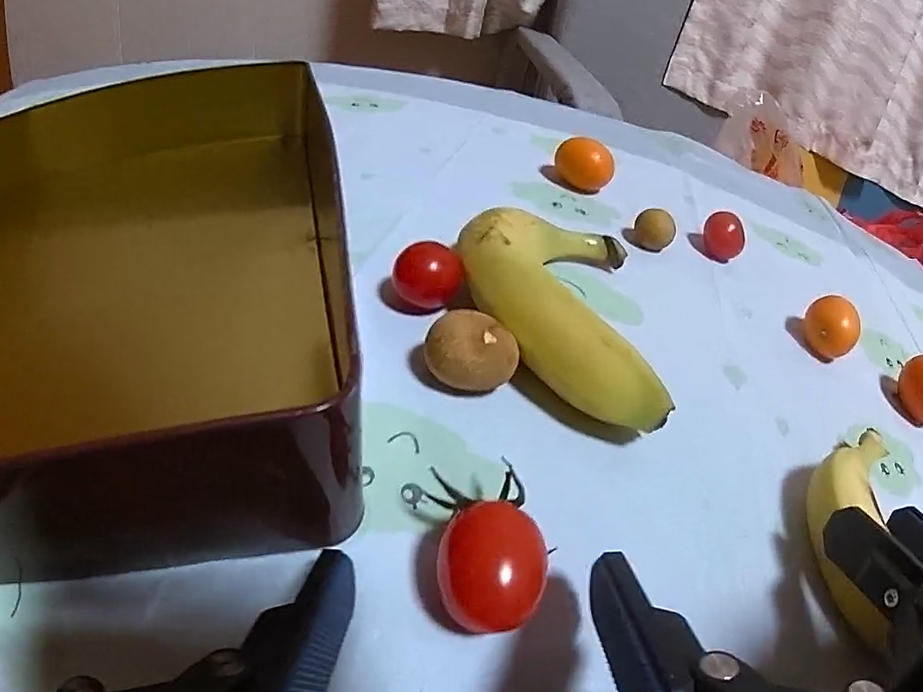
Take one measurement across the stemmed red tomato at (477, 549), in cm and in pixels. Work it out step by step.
Physical span ≈ 2.5 cm
Endpoints: (437, 554), (543, 541)
Apparent span = √((543 - 437)² + (554 - 541)²) = 107 px
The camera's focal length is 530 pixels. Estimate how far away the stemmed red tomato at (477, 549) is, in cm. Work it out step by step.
Distance from the camera = focal length · physical span / apparent span = 530 · 2.5 / 107 = 12.4 cm
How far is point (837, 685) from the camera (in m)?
0.123
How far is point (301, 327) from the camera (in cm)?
17.9
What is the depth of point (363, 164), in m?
0.277
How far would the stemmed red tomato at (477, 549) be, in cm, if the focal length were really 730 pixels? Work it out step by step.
Distance from the camera = focal length · physical span / apparent span = 730 · 2.5 / 107 = 17.1 cm
